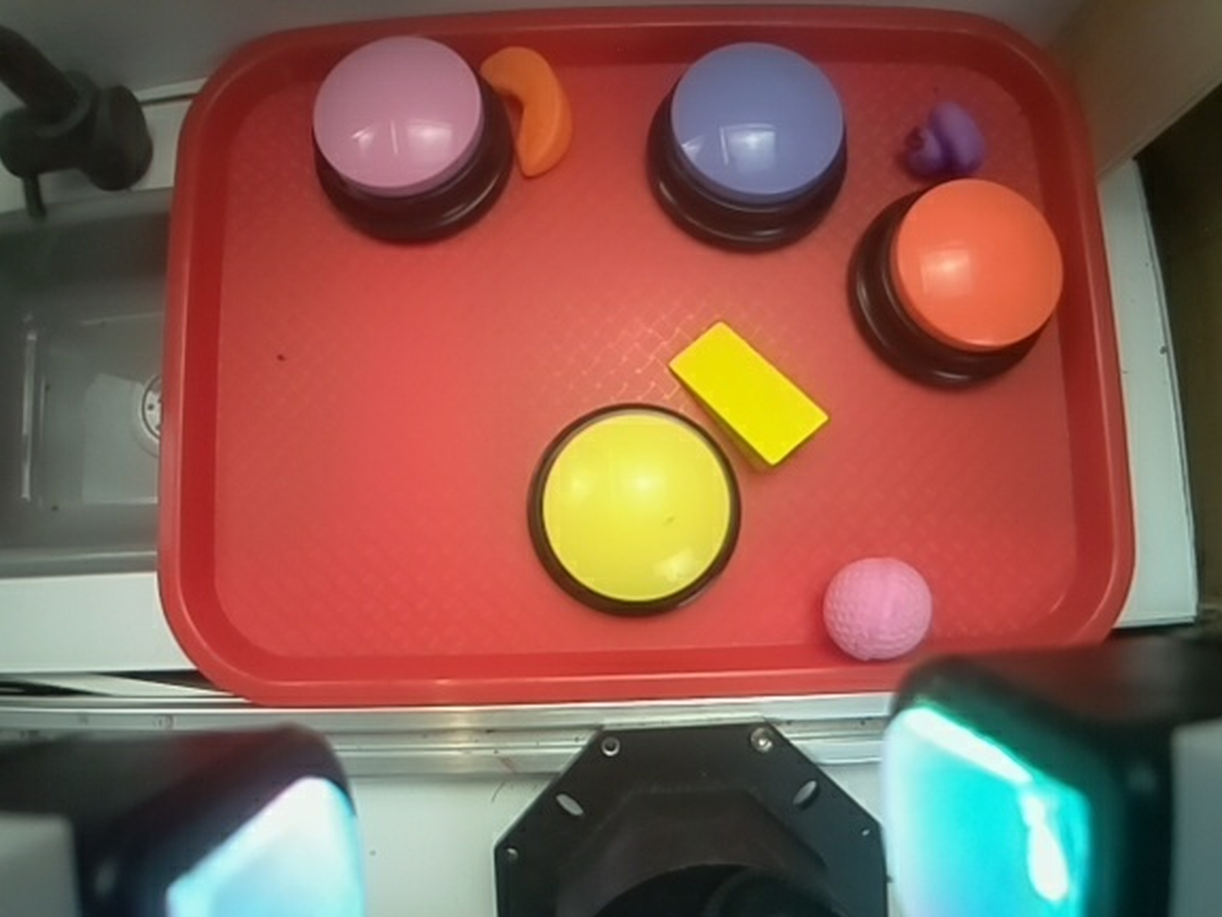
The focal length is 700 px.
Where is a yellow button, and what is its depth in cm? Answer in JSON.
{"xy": [635, 504], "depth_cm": 27.0}
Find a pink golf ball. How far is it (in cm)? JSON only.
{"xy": [875, 608], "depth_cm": 27.0}
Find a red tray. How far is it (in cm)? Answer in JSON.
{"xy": [217, 425], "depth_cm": 29.8}
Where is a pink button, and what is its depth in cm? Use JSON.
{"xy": [404, 122], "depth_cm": 27.9}
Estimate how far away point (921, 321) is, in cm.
28.1
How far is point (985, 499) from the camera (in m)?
0.301
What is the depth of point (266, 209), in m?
0.306
